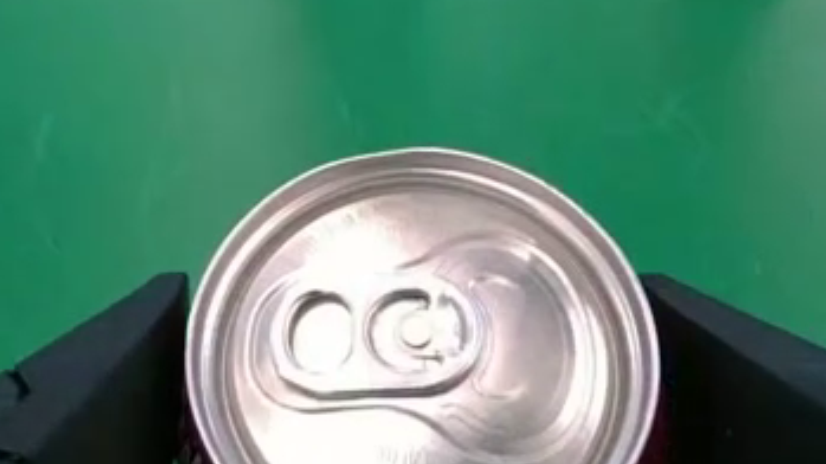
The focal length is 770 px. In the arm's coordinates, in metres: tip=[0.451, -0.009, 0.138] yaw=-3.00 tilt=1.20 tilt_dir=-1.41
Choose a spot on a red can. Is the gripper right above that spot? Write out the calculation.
Red can: pixel (422, 453)
Spot straight below the gripper: (414, 312)
Gap right in the image ≈ -0.001 m
Gap up in the image ≈ -0.027 m
Image right, in the arm's axes = (cos(yaw), sin(yaw)) = (cos(-3.00), sin(-3.00)) = (-0.990, -0.141)
Image up, in the arm's axes = (-sin(yaw), cos(yaw)) = (0.141, -0.990)
Move = gap right * image right + gap up * image up = -0.001 * (-0.990, -0.141) + (-0.027) * (0.141, -0.990) = (-0.003, 0.027) m
Target = tip + move = (0.451, -0.009) + (-0.003, 0.027) = (0.448, 0.018) m
Distance to move = sqrt((-0.003)^2 + 0.027^2) = 0.027 m
Lined up (within 0.02 m)? 0.027 >= 0.02, so no
